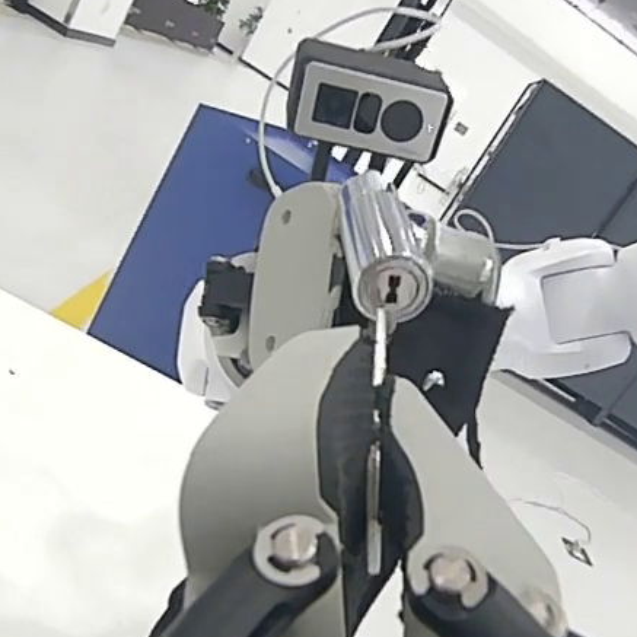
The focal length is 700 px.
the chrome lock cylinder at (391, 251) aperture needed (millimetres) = 18
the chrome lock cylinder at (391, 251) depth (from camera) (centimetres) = 16.6
